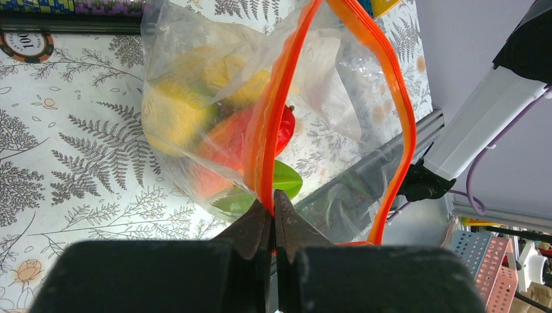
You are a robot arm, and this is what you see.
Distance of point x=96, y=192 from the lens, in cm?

Measured from the camera, point x=96, y=192 is 29.2 cm away.

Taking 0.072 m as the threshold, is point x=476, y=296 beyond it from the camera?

nope

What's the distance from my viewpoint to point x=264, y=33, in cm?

From where the picture was taken, point x=264, y=33 is about 40.7 cm away.

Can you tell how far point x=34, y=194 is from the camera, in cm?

The estimated depth of point x=34, y=194 from the camera is 26.3 cm.

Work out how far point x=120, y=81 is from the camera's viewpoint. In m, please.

The camera is separated from point x=120, y=81 by 0.301 m.

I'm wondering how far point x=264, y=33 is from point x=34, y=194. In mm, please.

The 3D distance between point x=34, y=194 and point x=264, y=33 comes to 335 mm.

